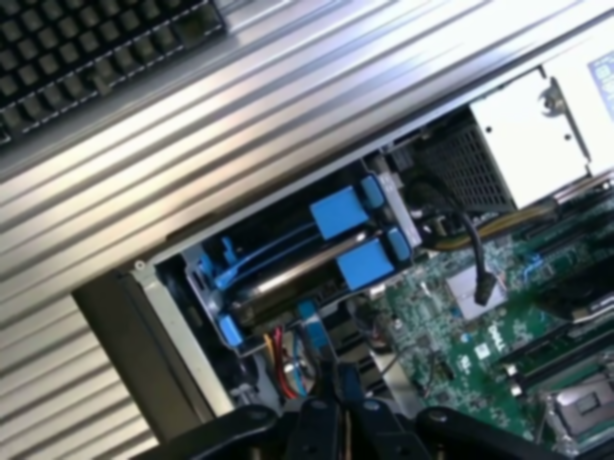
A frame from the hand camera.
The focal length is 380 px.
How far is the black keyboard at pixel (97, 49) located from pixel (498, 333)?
44.0 centimetres
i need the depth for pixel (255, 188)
36.4 centimetres
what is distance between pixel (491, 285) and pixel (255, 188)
22.1 centimetres
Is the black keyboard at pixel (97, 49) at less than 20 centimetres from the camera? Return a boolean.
false
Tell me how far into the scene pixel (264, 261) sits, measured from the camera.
24.2 centimetres
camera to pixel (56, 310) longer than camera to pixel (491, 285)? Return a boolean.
true
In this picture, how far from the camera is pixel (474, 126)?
19.9 centimetres
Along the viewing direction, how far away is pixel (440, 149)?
25.2 centimetres
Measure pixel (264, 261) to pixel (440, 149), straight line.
13.8 centimetres
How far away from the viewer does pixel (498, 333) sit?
35.8 centimetres
